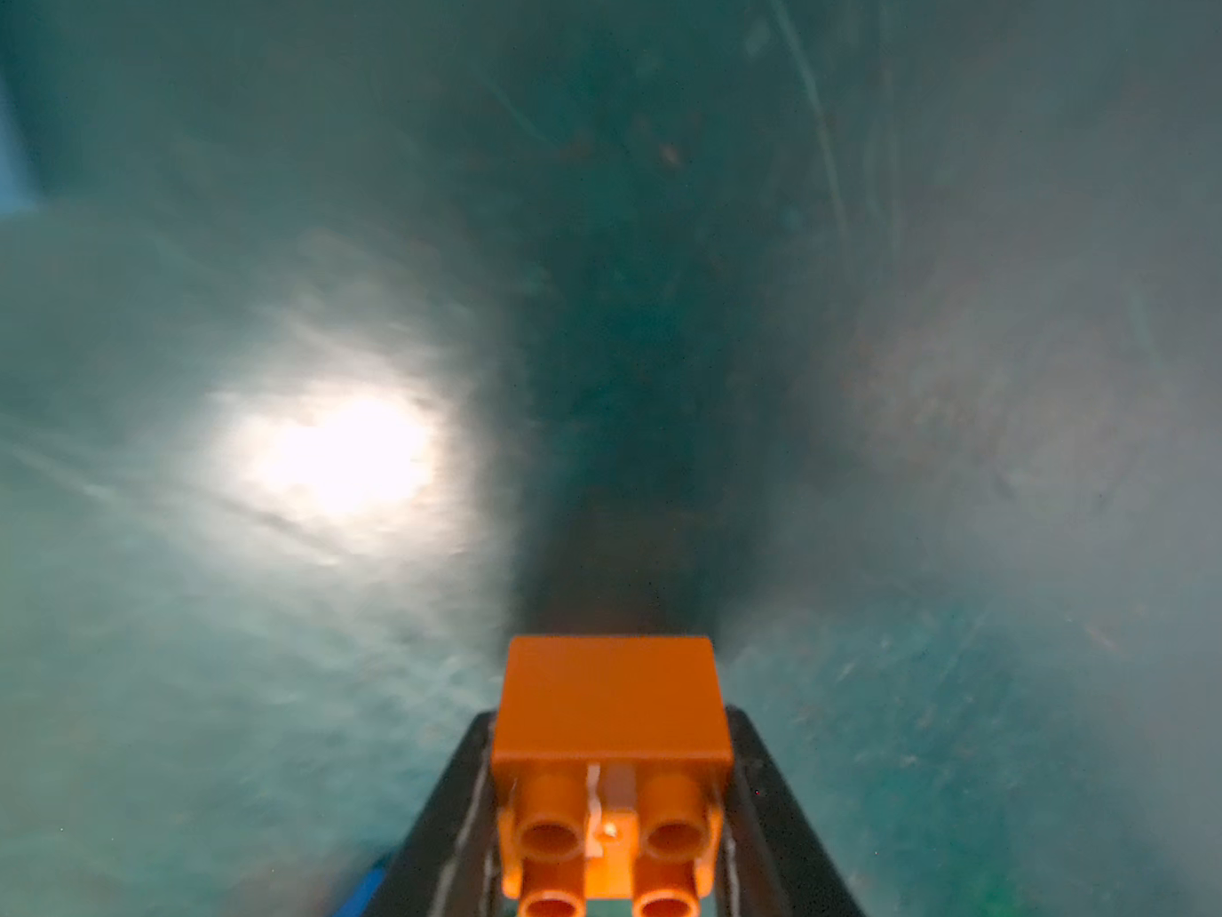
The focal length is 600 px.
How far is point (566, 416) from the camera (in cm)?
8.8
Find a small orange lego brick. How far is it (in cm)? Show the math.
Location: (613, 754)
Edges: (495, 784), (724, 784)
Size in pixels = 724 − 495 = 229 px
Physical size ≈ 3.1 cm
Depth = focal length × physical size / size in pixels = 600 × 3.1 / 229 = 8.1 cm
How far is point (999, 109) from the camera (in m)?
0.07
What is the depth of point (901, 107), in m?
0.07
